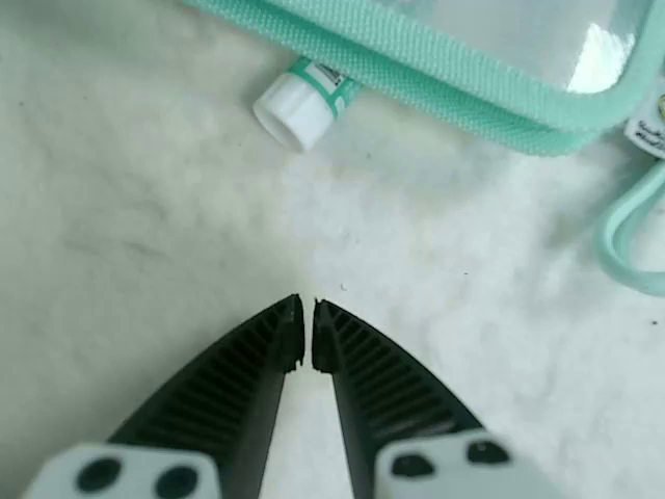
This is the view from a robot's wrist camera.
<question>distance from camera to the point at (398, 251)? In millimetres, please.</question>
<answer>149mm.</answer>
<question>How far off is the point at (263, 404) from whoever took this picture? In millimetres, please.</question>
<answer>101mm.</answer>
<question>Camera-to-point at (342, 314) range? In millimetres, please.</question>
<answer>126mm.</answer>
<question>Farther one, the point at (425, 445) or the point at (644, 457)?</question>
<answer>The point at (644, 457).</answer>
<question>Can you tell how far the point at (543, 159) is from the camera? In millimetres, please.</question>
<answer>158mm.</answer>
